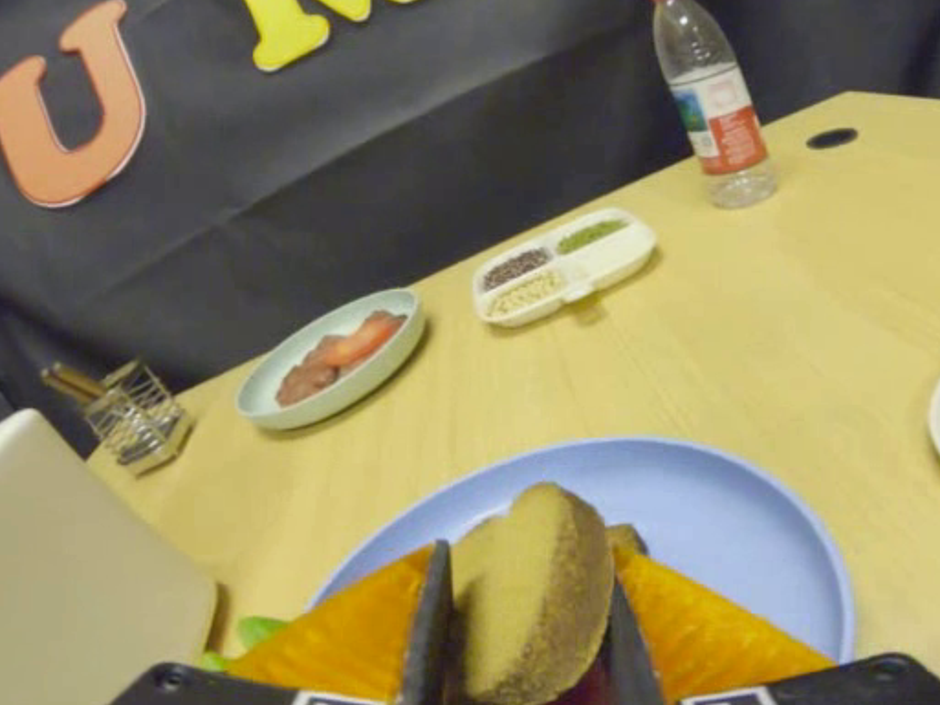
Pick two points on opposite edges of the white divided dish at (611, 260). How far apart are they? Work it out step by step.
Physical size ≈ 17.2 cm
Opposite edges: (475, 305), (649, 228)
Apparent size = sqrt((649 - 475)^2 + (305 - 228)^2) = 190 px
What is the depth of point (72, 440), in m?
0.788
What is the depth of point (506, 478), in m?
0.251
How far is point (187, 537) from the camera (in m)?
0.347
